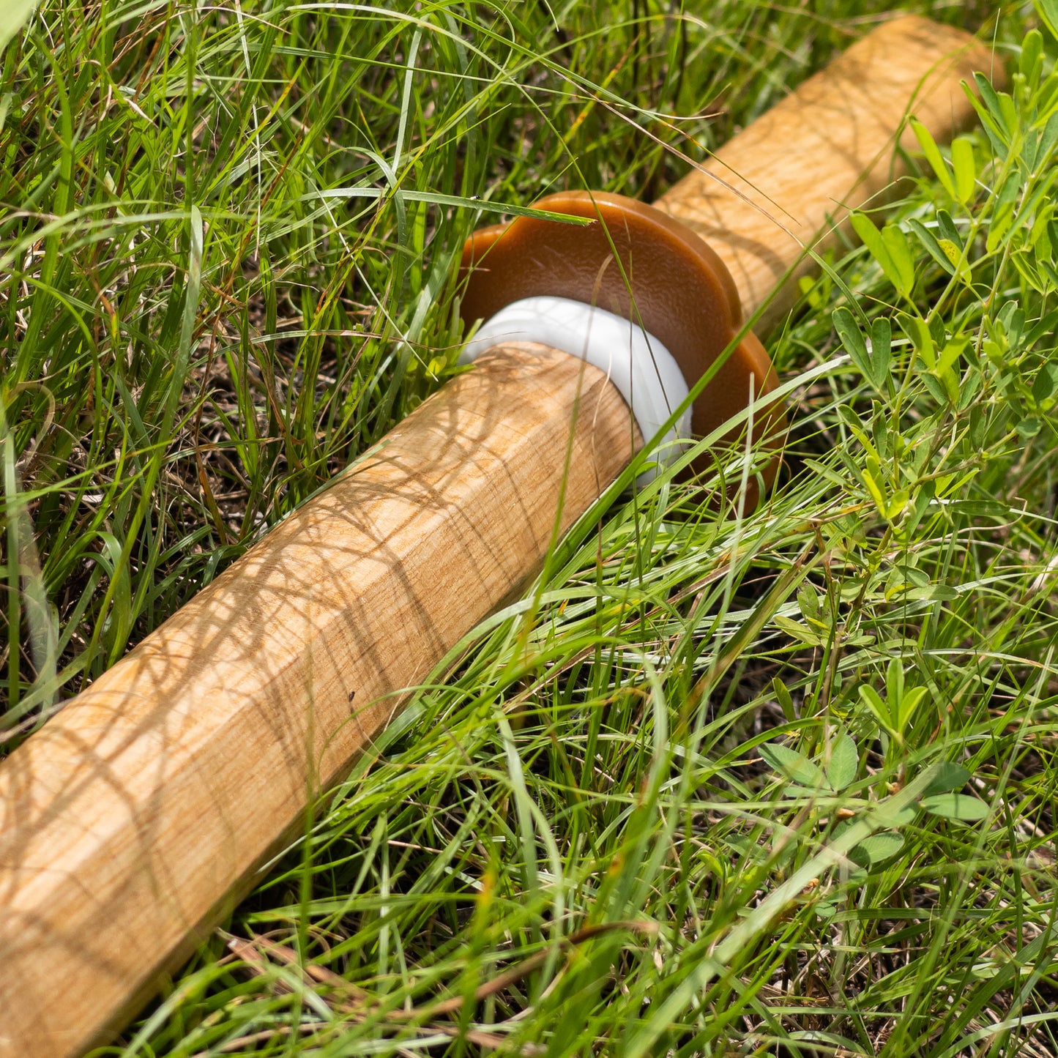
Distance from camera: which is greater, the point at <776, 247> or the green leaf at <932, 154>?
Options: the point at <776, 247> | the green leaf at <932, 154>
the point at <776, 247>
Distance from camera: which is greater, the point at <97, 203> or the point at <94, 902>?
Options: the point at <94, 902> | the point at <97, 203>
the point at <97, 203>
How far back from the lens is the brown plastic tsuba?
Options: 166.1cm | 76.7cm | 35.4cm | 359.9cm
35.4cm
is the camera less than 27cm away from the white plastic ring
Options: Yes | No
No
